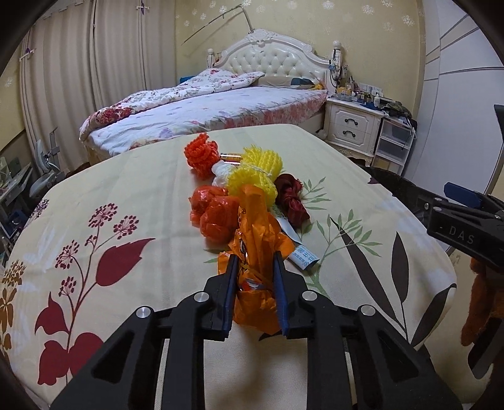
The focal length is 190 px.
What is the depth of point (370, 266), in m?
0.161
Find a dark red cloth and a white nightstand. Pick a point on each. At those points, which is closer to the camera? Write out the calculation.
Dark red cloth: at (287, 185), depth: about 22.7 cm
White nightstand: at (350, 125), depth: about 143.9 cm
Compare the depths: 22.7 < 143.9
Answer: dark red cloth
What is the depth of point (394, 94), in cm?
128.3
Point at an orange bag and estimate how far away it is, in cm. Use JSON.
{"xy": [260, 235], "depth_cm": 10.7}
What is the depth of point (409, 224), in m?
0.198
